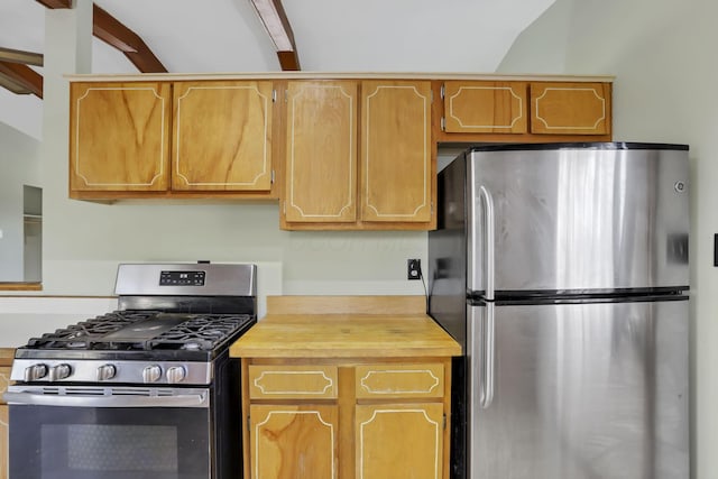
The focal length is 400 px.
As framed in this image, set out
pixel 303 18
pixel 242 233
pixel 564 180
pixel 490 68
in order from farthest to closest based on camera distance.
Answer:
1. pixel 490 68
2. pixel 303 18
3. pixel 242 233
4. pixel 564 180

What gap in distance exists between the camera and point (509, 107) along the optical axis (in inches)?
72.8

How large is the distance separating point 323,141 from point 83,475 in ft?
5.31

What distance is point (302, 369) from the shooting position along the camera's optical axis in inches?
60.2

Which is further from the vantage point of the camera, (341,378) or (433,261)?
(433,261)

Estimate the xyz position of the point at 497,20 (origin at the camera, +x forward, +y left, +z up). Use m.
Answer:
(2.63, -0.92, 1.45)

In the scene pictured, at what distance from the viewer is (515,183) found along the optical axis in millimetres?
1416

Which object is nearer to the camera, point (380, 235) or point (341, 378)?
point (341, 378)

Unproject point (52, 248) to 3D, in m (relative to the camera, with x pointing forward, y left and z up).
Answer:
(2.19, 1.69, -0.05)

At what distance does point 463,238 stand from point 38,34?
3.24 meters

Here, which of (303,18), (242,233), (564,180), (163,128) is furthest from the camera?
(303,18)

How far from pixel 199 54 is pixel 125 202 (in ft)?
5.56

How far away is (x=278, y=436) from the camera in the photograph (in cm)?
152

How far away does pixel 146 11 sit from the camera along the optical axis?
2646 mm

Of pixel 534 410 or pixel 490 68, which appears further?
pixel 490 68

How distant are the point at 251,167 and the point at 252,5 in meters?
1.17

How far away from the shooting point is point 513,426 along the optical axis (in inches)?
55.9

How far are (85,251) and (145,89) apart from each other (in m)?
0.99

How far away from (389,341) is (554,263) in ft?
2.23

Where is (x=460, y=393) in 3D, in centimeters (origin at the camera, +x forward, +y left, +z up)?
(153, -39, -59)

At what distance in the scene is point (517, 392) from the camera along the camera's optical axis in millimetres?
1409

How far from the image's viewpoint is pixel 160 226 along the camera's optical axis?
2207mm

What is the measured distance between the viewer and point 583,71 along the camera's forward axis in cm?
212
